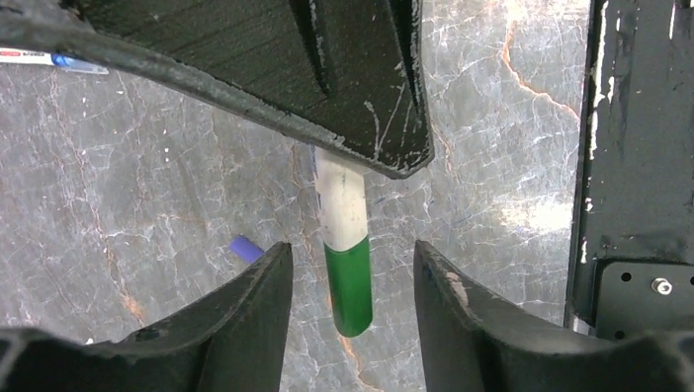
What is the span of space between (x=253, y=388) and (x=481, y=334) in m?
0.05

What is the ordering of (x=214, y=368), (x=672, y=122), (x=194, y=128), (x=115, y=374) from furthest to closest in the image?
(x=194, y=128), (x=672, y=122), (x=214, y=368), (x=115, y=374)

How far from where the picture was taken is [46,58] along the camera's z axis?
0.32 metres

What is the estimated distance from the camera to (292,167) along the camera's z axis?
308 mm

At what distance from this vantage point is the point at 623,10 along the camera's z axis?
0.25 metres

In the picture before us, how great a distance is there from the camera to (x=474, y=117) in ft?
0.92

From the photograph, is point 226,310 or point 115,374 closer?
point 115,374

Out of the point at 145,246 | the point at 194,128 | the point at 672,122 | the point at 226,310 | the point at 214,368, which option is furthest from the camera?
the point at 145,246

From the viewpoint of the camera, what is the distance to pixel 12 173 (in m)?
0.35

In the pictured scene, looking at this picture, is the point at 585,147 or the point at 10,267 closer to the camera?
the point at 585,147

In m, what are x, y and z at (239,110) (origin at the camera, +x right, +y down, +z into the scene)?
(-0.019, -0.015, 0.075)

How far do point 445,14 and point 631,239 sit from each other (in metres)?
0.19

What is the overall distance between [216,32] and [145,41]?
1.1cm

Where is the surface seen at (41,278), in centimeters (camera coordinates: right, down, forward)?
(-26.0, 7.1, 36.6)

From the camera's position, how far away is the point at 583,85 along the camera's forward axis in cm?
26.3

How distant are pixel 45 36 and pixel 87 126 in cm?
33.2

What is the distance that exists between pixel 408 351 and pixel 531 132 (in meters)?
0.18

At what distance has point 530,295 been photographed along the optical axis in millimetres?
290

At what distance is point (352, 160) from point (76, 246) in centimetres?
34.4

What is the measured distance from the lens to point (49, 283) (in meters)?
0.36

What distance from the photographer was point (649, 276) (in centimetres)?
26.6

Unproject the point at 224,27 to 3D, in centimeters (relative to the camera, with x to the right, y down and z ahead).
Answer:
(-2.0, -2.8, 7.0)

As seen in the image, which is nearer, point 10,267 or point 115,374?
point 115,374
